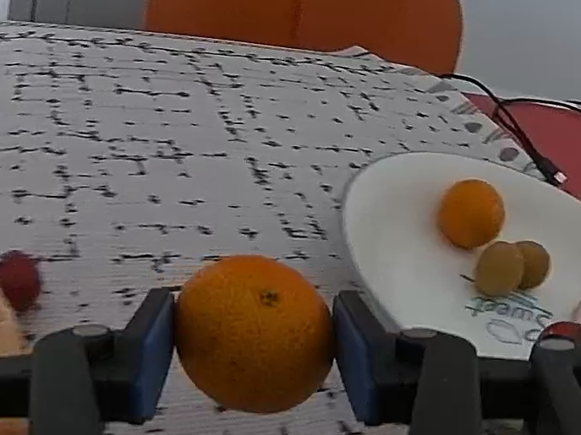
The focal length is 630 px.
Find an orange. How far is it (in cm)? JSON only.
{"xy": [251, 324], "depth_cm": 12.4}
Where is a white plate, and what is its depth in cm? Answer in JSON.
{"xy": [411, 271], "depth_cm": 30.4}
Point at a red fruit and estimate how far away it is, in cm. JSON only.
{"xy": [16, 271], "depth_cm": 22.2}
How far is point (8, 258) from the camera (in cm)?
22.6
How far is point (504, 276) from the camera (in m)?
0.296
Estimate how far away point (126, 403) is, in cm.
9.4
